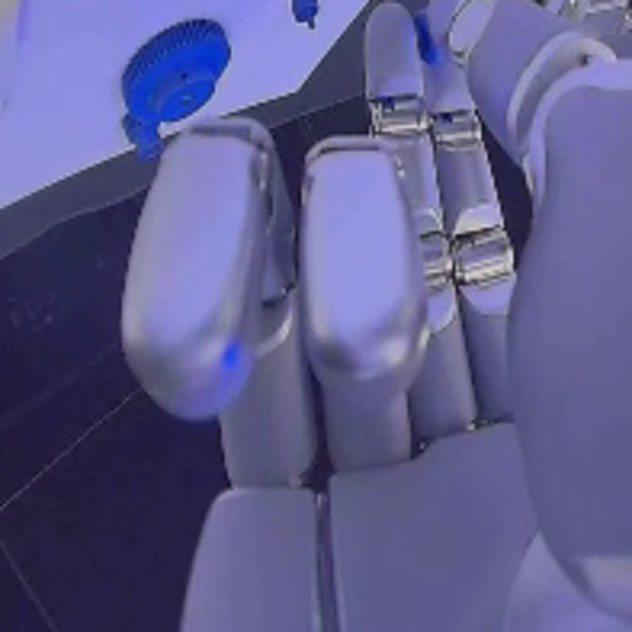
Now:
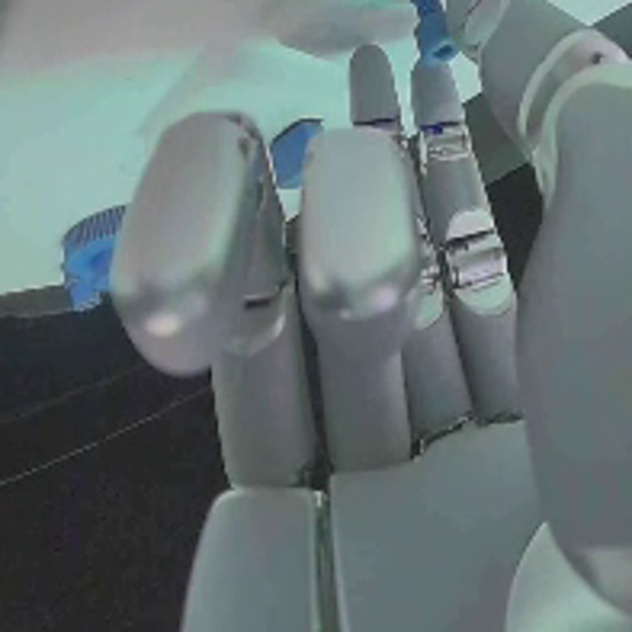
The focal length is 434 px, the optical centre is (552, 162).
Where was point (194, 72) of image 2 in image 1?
out of view
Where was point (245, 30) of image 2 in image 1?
out of view
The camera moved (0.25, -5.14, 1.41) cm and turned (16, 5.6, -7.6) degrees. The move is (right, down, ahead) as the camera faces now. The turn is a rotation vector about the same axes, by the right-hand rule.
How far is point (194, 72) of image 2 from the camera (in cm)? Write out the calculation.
In image 1: out of view, so can't triangulate
Estimated depth ≈ 10.0 cm
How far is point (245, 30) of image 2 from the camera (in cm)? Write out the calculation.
In image 1: out of view, so can't triangulate
Estimated depth ≈ 10.1 cm
